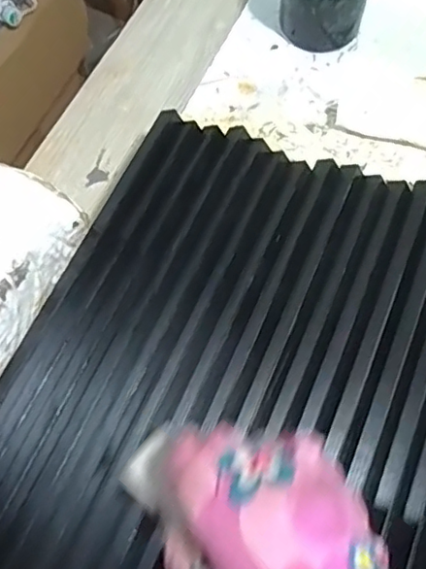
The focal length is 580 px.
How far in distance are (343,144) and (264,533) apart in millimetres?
356

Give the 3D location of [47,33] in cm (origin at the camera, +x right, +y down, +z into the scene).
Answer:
(-34.2, -51.8, 122.6)

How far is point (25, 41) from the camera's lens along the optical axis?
3.924 ft

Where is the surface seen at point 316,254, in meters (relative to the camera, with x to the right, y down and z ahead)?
(0.074, -0.021, 0.412)

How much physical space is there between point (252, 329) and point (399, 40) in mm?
340

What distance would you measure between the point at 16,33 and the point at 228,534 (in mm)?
1162

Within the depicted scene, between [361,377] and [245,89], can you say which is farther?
[245,89]

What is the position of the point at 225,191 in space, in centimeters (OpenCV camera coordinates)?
(0.9, -6.9, 43.4)

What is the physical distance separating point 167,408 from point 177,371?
0.03 m

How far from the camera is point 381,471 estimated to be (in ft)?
1.14

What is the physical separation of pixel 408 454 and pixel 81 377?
0.21 metres

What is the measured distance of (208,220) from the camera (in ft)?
1.39

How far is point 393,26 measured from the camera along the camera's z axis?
558 millimetres

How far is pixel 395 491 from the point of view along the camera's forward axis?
342 mm

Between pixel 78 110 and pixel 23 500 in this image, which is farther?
pixel 78 110

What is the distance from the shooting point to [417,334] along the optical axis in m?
0.38

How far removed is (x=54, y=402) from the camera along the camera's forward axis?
37.2 centimetres

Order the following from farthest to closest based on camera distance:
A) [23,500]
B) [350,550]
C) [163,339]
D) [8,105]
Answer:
[8,105]
[163,339]
[23,500]
[350,550]

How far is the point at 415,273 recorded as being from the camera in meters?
0.40

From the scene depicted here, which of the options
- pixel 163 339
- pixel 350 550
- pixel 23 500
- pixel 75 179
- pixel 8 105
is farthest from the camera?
pixel 8 105

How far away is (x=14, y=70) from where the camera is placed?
1201 mm

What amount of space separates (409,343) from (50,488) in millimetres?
244

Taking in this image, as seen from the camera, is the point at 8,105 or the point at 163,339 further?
the point at 8,105
